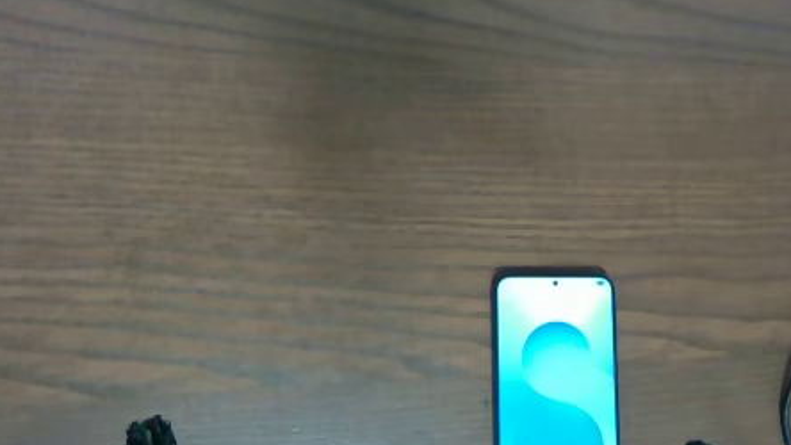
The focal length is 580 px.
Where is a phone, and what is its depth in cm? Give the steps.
Location: (553, 301)
Edge pixels: (494, 409), (617, 405)
Size in pixels = sqrt((617 - 494)^2 + (409 - 405)^2) = 123 px
Real size: about 7.5 cm
Depth = focal length * real size / size in pixels = 580 * 7.5 / 123 = 35.4 cm
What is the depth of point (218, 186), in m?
0.324
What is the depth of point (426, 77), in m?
0.351
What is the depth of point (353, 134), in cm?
34.0
